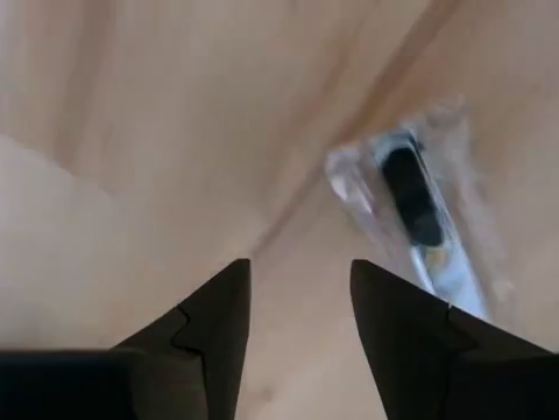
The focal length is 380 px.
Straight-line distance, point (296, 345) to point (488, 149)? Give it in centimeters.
Approx. 10.0 centimeters
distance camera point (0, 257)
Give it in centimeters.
Approx. 14.2 centimeters
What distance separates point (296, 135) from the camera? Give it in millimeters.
Approx. 111 millimeters
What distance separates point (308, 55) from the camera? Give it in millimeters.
Approx. 100 millimeters
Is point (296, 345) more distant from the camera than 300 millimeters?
No
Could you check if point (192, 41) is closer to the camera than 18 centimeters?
Yes
